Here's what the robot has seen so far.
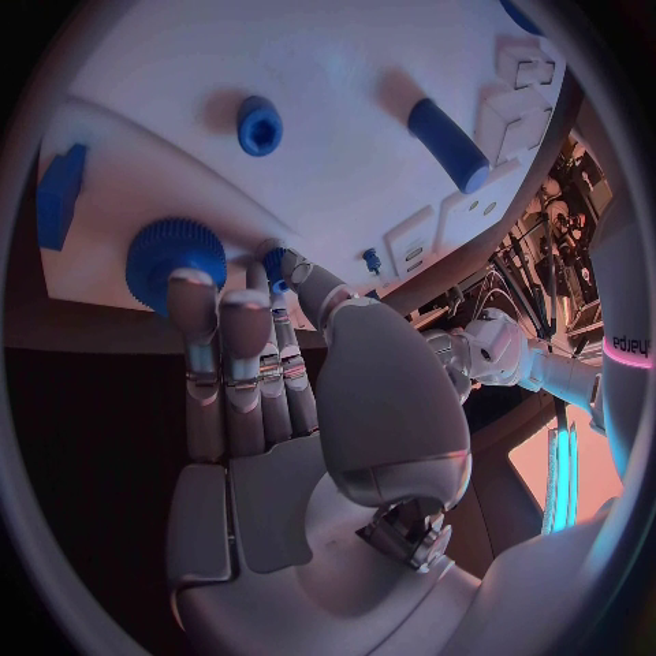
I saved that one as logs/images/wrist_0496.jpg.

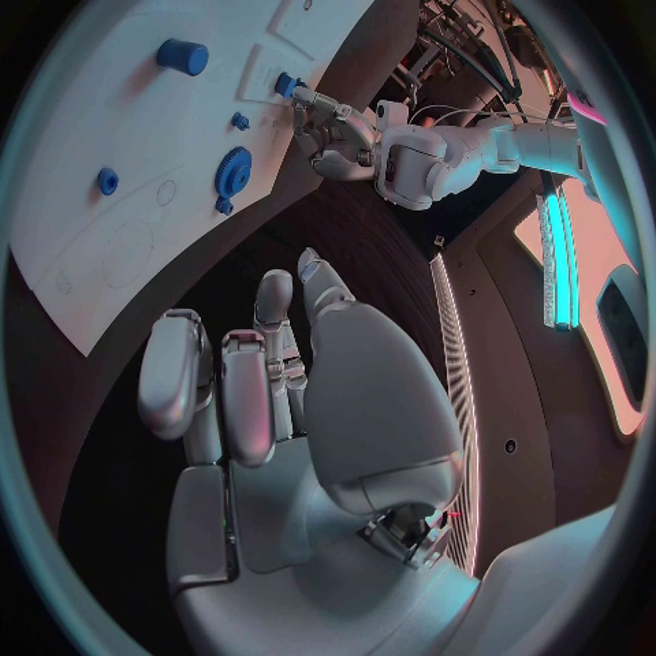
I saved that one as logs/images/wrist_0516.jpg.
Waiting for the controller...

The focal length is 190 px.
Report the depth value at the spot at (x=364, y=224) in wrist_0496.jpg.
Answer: 133 mm
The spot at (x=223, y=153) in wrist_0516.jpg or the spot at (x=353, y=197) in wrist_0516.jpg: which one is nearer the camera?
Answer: The spot at (x=223, y=153) in wrist_0516.jpg
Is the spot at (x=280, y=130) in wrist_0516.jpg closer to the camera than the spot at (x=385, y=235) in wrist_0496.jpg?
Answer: No
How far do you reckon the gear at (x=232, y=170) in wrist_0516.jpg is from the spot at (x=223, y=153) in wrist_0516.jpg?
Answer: 21 mm
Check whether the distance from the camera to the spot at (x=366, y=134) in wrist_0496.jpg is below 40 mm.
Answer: No
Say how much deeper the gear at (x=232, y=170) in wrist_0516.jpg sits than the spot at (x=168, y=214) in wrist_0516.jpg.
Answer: 37 mm
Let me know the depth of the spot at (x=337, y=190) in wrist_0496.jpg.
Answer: 94 mm
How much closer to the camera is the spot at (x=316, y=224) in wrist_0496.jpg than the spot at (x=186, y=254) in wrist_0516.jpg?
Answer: 113 mm
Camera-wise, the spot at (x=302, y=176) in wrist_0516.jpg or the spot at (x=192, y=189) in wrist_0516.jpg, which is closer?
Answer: The spot at (x=192, y=189) in wrist_0516.jpg
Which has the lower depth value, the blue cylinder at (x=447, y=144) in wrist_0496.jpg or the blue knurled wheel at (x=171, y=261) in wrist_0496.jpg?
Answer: The blue cylinder
